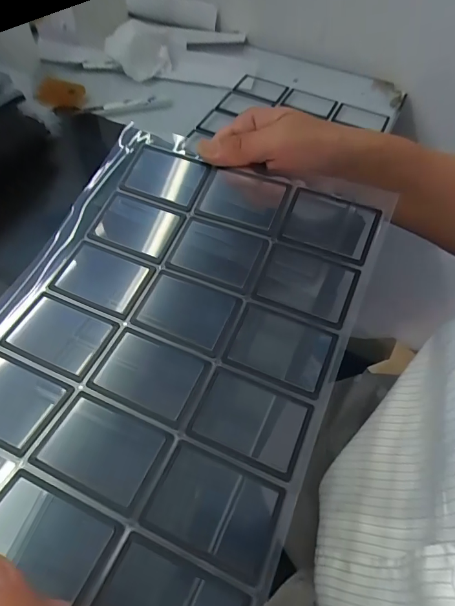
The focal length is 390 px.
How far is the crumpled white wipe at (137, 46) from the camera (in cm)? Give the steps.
Edge pixels: (120, 25), (164, 72)
Physical span ≈ 8.2 cm
Apparent span = √((164 − 120)² + (72 − 25)²) = 64 px
Depth = focal length × physical span / apparent span = 390 × 8.2 / 64 = 50.0 cm
